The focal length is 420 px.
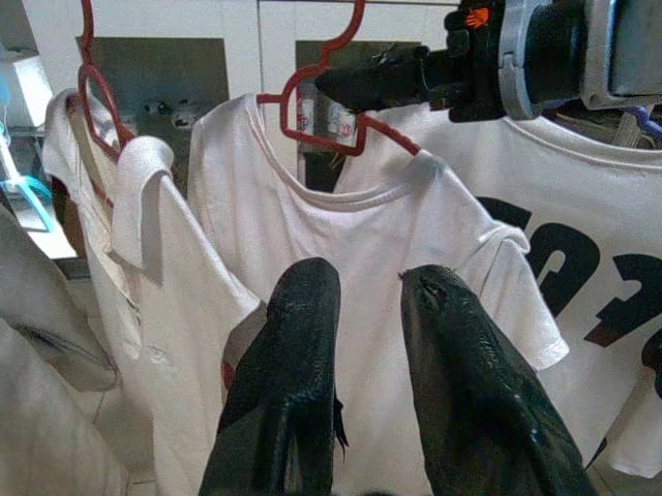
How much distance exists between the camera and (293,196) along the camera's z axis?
0.36 metres

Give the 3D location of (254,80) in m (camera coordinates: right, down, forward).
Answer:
(-0.148, -0.315, 0.776)

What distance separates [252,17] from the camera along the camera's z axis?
2.349 feet

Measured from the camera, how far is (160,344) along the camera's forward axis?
34.8 centimetres

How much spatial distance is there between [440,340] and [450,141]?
0.38 meters

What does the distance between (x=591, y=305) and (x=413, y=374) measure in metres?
0.43

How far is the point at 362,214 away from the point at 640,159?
0.787ft

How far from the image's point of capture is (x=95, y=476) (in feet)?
1.30

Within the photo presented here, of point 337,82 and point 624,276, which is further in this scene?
point 624,276

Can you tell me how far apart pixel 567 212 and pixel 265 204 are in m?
0.29

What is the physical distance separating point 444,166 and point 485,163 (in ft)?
0.49

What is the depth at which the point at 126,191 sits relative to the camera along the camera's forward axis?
262 mm

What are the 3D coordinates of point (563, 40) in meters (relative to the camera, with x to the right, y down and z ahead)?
(0.102, -0.094, 0.187)

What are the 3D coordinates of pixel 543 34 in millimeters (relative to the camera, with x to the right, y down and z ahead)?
(95, -98, 190)

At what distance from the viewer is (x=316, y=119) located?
0.90 meters

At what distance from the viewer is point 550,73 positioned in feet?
0.64

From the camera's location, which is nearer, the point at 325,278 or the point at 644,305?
the point at 325,278

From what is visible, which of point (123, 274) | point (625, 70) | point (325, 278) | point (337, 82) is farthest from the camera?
point (123, 274)

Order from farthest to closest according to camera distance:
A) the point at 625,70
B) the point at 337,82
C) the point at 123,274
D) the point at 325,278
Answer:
the point at 123,274, the point at 337,82, the point at 625,70, the point at 325,278

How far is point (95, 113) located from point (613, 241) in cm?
46.4

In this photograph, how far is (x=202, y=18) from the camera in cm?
70.3

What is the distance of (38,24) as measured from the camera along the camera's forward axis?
0.66m

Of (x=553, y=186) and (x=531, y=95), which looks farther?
(x=553, y=186)
